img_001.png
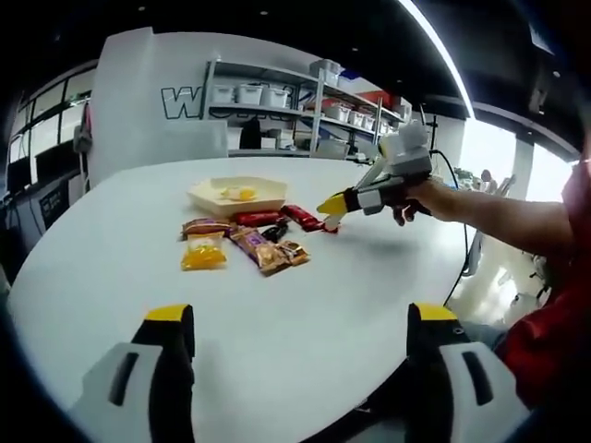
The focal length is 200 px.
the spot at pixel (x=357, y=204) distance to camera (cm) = 27
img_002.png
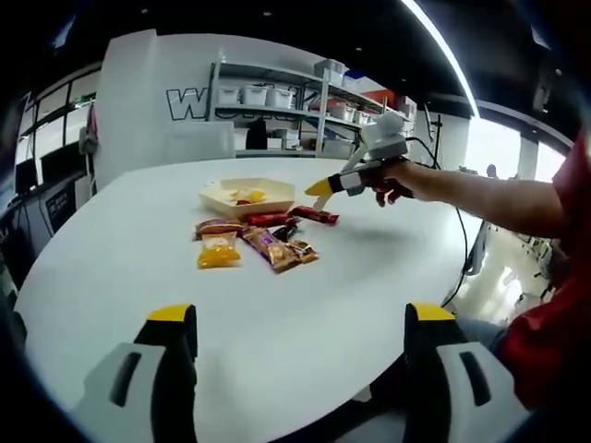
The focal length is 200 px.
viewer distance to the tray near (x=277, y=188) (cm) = 48
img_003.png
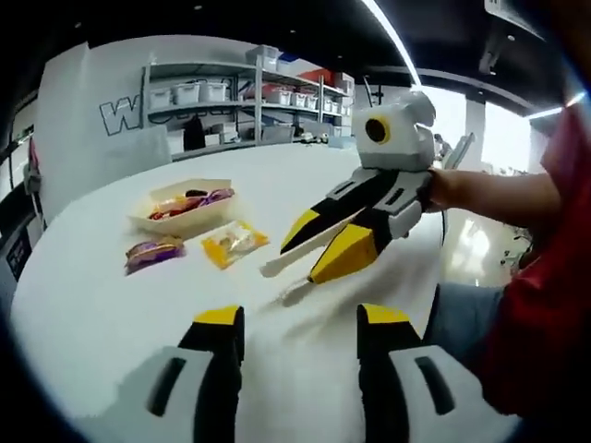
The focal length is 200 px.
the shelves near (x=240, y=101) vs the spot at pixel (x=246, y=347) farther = shelves near (x=240, y=101)
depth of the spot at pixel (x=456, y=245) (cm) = 162
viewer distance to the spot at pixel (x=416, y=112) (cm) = 13
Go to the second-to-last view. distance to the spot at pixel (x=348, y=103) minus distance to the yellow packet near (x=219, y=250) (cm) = 287
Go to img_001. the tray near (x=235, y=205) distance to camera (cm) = 30
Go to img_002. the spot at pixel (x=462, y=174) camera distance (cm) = 22
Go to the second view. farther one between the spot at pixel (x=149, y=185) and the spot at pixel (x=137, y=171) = spot at pixel (x=137, y=171)
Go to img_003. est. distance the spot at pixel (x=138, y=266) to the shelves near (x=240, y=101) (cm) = 250
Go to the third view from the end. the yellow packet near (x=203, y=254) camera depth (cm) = 20
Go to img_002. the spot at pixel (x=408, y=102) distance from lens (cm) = 368
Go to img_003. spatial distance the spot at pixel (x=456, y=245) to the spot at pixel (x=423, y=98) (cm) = 222
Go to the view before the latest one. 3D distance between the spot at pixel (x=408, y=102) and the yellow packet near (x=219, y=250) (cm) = 542
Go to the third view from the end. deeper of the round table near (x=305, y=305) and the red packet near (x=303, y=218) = red packet
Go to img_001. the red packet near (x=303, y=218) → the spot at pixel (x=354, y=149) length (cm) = 331
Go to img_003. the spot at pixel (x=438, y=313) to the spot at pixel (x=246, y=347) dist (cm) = 27
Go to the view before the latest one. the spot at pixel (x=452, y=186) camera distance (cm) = 23
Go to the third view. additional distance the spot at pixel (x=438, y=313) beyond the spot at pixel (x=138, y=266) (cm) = 4
